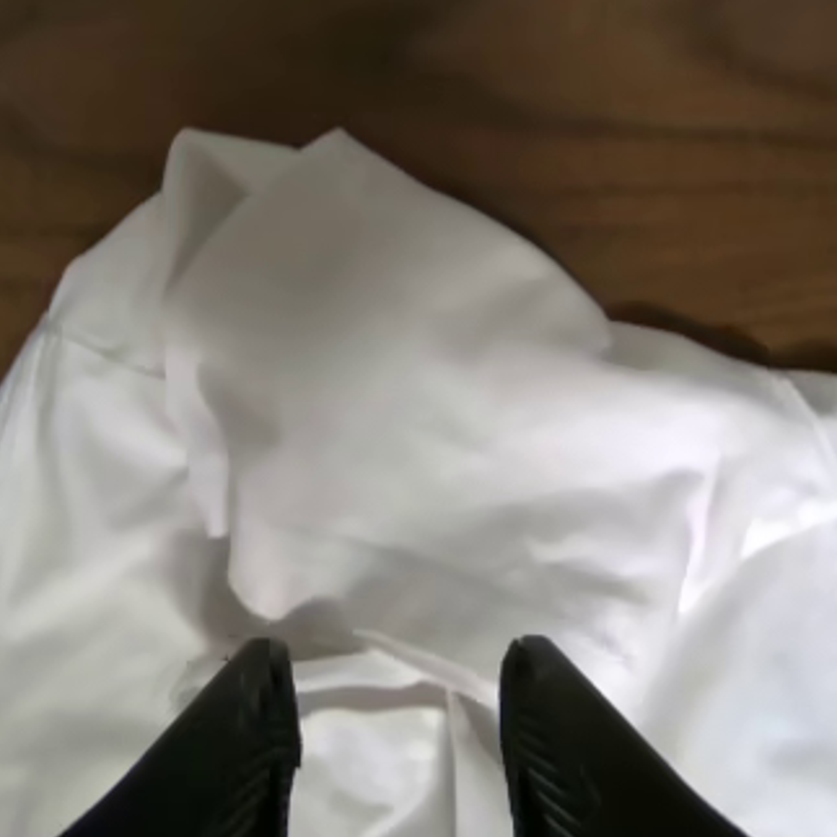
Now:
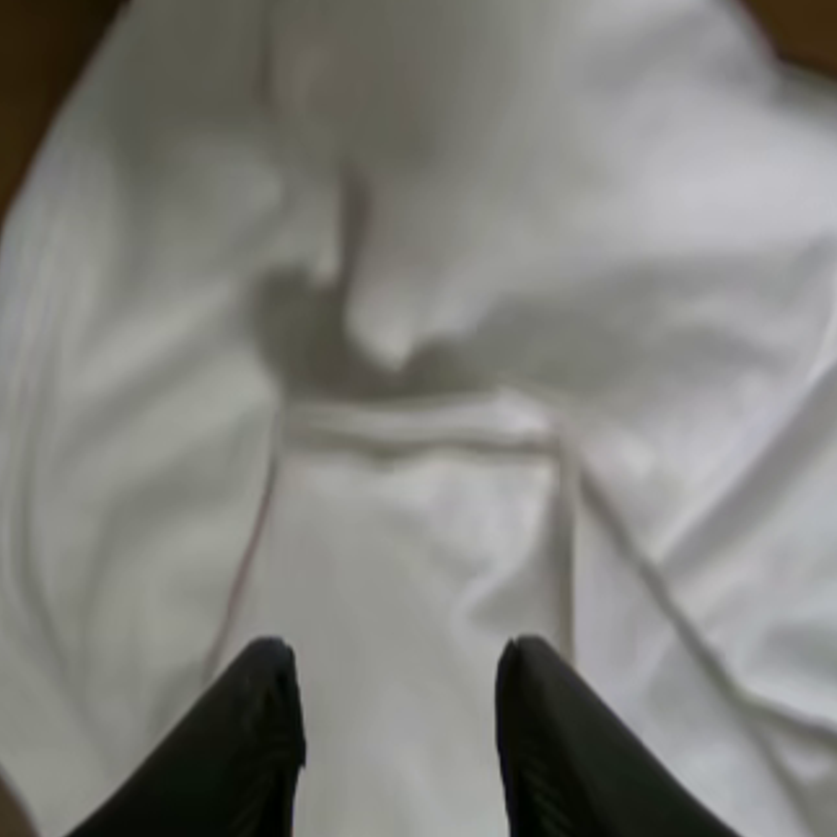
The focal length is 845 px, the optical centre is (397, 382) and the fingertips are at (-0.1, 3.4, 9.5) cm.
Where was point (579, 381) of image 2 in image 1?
[450, 629]
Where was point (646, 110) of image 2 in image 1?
[496, 370]
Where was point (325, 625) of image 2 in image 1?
out of view
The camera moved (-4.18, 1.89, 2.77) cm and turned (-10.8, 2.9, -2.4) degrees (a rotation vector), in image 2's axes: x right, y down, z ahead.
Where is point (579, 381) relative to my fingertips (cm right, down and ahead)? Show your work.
In image 1: (450, 629)
Lens distortion: small
Without the rotation = (450, 629) rotated by (10.8, -2.9, 2.4) degrees = (399, 464)
Shift in x = 399 - 579 = -180 px
Pixels from centre = 399 - 397 = 2 px
Depth = (focal length * move right - pixels from centre * move ahead) / shift = (845 * (-4.18) - 2 * 2.77) / (-180) = (-3532.1 - 5.54) / (-180) = -3537.64 / (-180) = 19.7 cm
Right of the camera = (x - centre x) * depth / focal length = (579 - 397) * 19.7 / 845 = 4.2 cm
Down from the camera = (y - centre y) * depth / focal length = (381 - 382) * 19.7 / 845 = 0.0 cm
From the fingertips = (right, down, depth) - fingertips = (4.2, 0.0, 19.7) - (-0.1, 3.4, 9.5) = (4.3, -3.4, 10.2) cm
Would the fingertips close on that exact spot? no
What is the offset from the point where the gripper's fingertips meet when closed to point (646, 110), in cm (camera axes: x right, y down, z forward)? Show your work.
In image 1: (496, 370)
Lens distortion: small
Without the rotation = (496, 370) rotated by (10.8, -2.9, 2.4) degrees = (458, 212)
Shift in x = 458 - 646 = -188 px
Pixels from centre = 458 - 397 = 61 px
Depth = (focal length * move right - pixels from centre * move ahead) / shift = (845 * (-4.18) - 61 * 2.77) / (-188) = (-3532.1 - 168.97) / (-188) = -3701.07 / (-188) = 19.7 cm
Right of the camera = (x - centre x) * depth / focal length = (646 - 397) * 19.7 / 845 = 5.8 cm
Down from the camera = (y - centre y) * depth / focal length = (110 - 382) * 19.7 / 845 = -6.3 cm
From the fingertips = (right, down, depth) - fingertips = (5.8, -6.3, 19.7) - (-0.1, 3.4, 9.5) = (5.9, -9.7, 10.2) cm
Would the fingertips close on that exact spot? no
